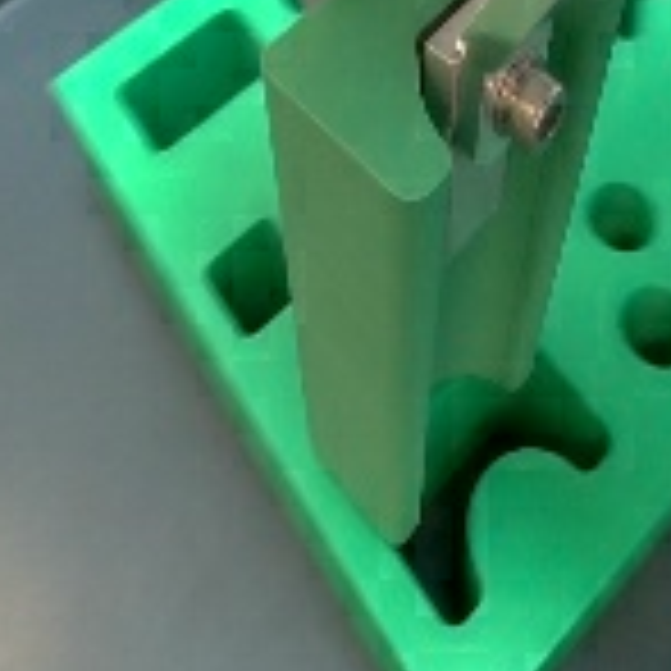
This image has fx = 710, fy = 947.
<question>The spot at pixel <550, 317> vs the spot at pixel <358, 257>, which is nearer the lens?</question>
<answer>The spot at pixel <358, 257> sits closer.</answer>
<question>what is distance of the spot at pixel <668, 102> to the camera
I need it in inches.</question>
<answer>That's 9.3in.</answer>
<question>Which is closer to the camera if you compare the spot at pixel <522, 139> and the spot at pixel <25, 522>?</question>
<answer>The spot at pixel <522, 139> is closest.</answer>
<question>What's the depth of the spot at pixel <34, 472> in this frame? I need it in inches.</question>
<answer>About 10.2in from the camera.</answer>
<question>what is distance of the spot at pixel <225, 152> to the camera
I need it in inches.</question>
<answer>It's roughly 9.7in from the lens.</answer>
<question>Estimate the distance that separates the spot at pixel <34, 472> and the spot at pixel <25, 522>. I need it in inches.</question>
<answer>0.6in</answer>
